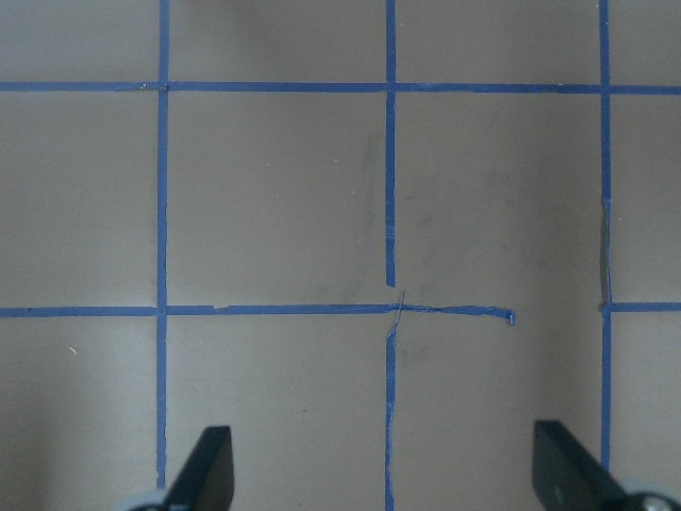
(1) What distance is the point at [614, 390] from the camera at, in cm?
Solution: 54 cm
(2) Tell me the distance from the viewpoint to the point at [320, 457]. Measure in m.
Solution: 0.53 m
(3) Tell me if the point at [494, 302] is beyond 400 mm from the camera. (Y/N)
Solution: Y
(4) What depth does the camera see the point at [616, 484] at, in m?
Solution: 0.11 m
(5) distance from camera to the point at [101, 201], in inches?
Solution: 21 in
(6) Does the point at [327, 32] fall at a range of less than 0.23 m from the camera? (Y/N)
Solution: N
